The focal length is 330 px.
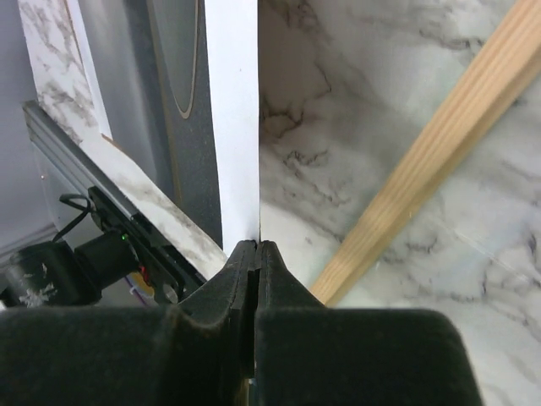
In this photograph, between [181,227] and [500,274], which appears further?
[181,227]

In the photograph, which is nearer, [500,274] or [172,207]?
[500,274]

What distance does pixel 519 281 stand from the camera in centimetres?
15.7

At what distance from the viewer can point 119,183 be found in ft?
1.326

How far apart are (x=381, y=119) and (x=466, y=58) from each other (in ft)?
0.145

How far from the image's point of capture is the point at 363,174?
18.8 centimetres

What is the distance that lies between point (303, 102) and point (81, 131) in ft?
1.120

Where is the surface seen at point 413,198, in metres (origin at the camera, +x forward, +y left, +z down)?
(0.155, -0.066, -0.003)

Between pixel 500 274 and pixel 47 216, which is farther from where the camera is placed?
pixel 47 216

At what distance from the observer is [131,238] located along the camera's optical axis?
42.4 cm

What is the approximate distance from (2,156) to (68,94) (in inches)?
9.85

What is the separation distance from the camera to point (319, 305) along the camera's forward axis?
0.078m

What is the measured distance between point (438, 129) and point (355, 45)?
60mm

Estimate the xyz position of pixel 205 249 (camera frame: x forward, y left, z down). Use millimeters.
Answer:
(335, 67, 45)

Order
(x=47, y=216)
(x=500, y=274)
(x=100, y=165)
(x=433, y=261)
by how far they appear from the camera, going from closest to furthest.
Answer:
1. (x=500, y=274)
2. (x=433, y=261)
3. (x=100, y=165)
4. (x=47, y=216)

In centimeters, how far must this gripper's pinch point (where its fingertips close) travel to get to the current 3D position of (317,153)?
8.0

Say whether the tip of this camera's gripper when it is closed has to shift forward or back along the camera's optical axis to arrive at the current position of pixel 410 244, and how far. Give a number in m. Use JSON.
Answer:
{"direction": "forward", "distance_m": 0.037}

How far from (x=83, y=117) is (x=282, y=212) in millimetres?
302

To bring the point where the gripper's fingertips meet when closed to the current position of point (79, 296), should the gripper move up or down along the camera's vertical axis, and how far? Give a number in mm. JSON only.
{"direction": "down", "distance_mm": 81}

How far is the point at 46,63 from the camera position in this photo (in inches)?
15.67

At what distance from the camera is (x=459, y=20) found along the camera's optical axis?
132 mm

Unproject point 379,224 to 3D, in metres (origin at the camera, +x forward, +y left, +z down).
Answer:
(0.171, -0.055, 0.010)

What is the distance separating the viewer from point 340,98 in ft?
0.581

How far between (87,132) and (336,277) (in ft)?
1.172

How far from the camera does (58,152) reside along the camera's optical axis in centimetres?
50.1

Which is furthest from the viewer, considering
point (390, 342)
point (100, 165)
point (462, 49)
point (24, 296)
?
point (100, 165)

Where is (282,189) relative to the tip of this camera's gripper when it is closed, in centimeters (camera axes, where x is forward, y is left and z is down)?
(8.3, -1.3, -3.0)
